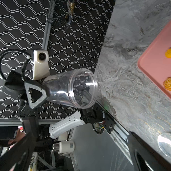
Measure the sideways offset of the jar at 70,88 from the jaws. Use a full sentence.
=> To line the gripper up with the jar at 70,88, it needs to move 19 mm to the left.
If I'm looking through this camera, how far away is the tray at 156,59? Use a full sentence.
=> The z-distance from the camera to the tray at 156,59 is 361 mm.
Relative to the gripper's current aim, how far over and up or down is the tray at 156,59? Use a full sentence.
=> In the wrist camera view, aligning the jaws with the tray at 156,59 takes a move of 281 mm to the right and 3 mm up.
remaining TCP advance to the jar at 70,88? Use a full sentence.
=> Along the tool axis, the jar at 70,88 sits beyond the tool tip by 71 mm.
